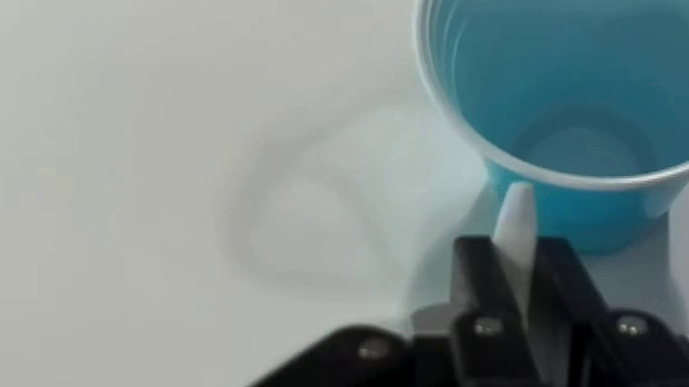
Q: the surface at column 570, row 148 further from lens than the surface at column 121, row 174
Reply YES or NO.
A: NO
Q: Find the distance between the surface at column 327, row 64 and the camera. Give it in centimeters. Roughly is fine.
A: 36
Q: What depth would a depth sensor at the camera report for the surface at column 166, row 105? Give it in centimeters. Roughly is fine.
A: 38
Q: Along the viewing direction, how far away is the surface at column 262, row 293? Give it in centimeters. Roughly is fine.
A: 33
Q: Measure the straight-line distance from the surface at column 42, row 94 to the surface at column 121, row 174. Give it in centimeters. Roughly is fine.
A: 6
